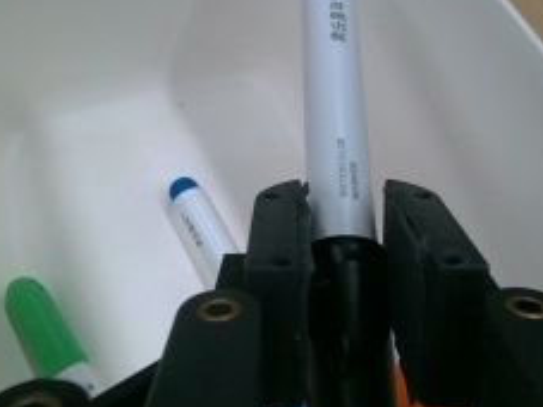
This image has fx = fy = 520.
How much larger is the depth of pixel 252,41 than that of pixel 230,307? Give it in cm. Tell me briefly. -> Pixel 252,41 sits deeper in the scene than pixel 230,307, by 19.9 cm.
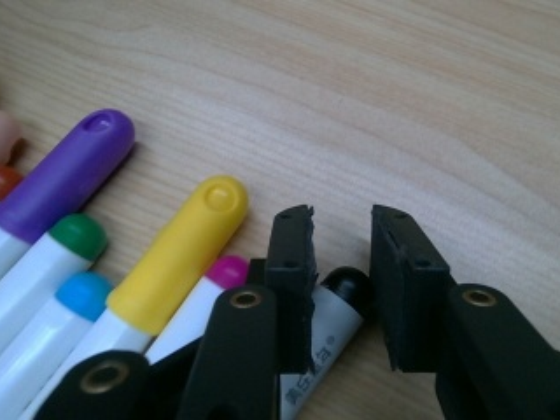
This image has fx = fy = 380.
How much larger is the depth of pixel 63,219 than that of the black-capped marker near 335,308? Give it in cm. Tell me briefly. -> Pixel 63,219 sits deeper in the scene than the black-capped marker near 335,308, by 3.0 cm.
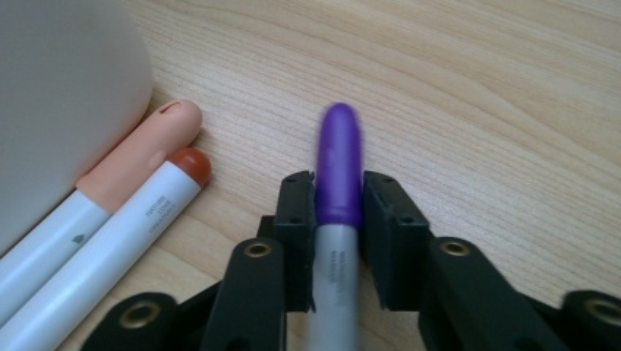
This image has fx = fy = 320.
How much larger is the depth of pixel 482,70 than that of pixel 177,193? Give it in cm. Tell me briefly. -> Pixel 482,70 sits deeper in the scene than pixel 177,193, by 3.7 cm.
